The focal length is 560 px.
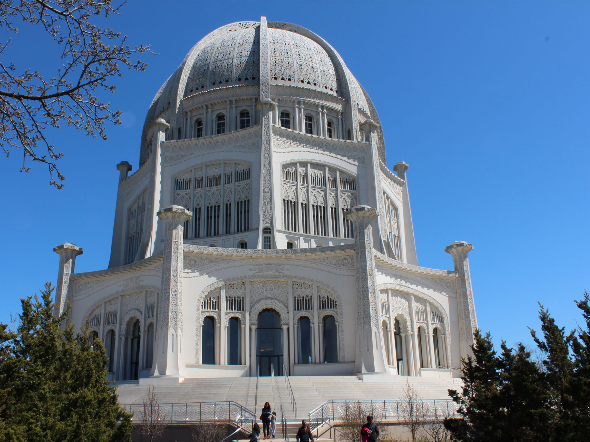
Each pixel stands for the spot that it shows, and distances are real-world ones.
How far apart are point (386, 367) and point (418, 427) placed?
811cm

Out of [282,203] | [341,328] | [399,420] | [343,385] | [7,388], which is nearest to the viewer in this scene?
[7,388]

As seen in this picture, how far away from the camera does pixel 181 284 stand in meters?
28.6

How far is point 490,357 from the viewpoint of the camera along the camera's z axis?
16.6m

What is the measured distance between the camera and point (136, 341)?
102 ft

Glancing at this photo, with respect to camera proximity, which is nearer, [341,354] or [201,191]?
[341,354]

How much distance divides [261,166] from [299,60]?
39.0 feet

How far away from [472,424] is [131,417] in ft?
34.4

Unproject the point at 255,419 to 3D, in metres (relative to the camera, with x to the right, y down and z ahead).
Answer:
(-1.32, 6.59, 18.41)

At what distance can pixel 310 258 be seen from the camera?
30.1 m

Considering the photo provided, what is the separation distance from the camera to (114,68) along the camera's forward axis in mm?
10428

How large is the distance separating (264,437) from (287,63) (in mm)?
30552

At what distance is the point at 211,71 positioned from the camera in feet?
140

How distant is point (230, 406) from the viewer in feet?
66.2

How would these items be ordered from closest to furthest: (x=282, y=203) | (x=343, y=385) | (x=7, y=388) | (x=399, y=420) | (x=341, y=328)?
1. (x=7, y=388)
2. (x=399, y=420)
3. (x=343, y=385)
4. (x=341, y=328)
5. (x=282, y=203)

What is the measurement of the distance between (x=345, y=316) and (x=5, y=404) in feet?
57.8

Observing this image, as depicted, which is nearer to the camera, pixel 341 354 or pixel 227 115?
pixel 341 354

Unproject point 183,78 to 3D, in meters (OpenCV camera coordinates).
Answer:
(-8.59, -11.02, 42.90)

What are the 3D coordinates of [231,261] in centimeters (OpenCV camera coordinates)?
(-342, 218, 2992)

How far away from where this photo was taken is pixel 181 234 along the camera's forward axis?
29.2m

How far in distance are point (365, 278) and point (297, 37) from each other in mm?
24867

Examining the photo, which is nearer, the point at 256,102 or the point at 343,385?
the point at 343,385

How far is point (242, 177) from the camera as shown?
119 feet
